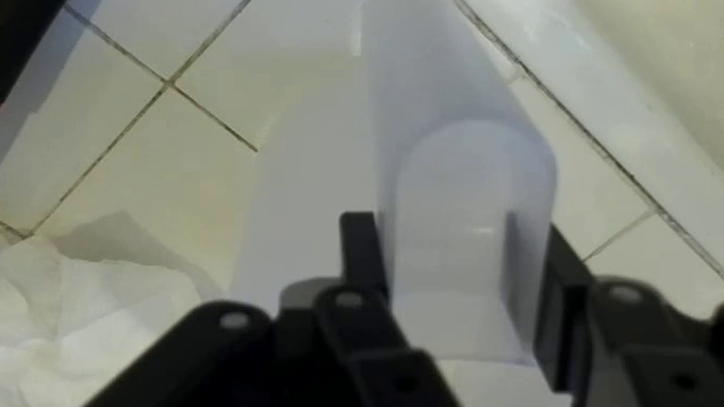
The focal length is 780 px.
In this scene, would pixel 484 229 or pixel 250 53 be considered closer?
pixel 484 229

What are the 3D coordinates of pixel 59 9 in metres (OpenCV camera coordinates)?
(-0.116, -0.075, 0.290)

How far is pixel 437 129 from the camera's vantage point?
150 mm

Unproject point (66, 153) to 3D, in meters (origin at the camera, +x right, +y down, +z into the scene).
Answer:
(-0.135, -0.023, 0.347)

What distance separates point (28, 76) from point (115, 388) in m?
0.258

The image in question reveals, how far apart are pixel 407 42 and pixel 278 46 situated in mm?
138

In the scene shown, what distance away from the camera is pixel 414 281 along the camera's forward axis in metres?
0.158

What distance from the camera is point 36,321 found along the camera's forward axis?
1.206ft

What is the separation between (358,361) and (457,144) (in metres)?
0.060

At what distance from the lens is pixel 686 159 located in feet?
1.276

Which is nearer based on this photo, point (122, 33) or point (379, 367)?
point (379, 367)

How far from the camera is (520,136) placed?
0.494ft

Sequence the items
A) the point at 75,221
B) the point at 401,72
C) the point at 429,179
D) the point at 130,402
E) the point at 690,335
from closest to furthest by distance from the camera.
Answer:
the point at 130,402
the point at 690,335
the point at 429,179
the point at 401,72
the point at 75,221

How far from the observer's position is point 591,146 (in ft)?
1.236

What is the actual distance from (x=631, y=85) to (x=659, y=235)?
0.305ft

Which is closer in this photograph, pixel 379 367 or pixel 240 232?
pixel 379 367

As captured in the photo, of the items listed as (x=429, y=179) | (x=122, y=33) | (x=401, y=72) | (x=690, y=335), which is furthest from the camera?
(x=122, y=33)

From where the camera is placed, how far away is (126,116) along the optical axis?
1.112ft

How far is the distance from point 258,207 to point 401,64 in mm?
194

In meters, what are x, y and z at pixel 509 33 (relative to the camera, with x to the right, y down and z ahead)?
(0.063, -0.073, 0.336)

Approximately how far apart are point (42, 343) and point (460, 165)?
311 mm

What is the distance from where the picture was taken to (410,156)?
0.495ft

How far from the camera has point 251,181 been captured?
0.365 meters
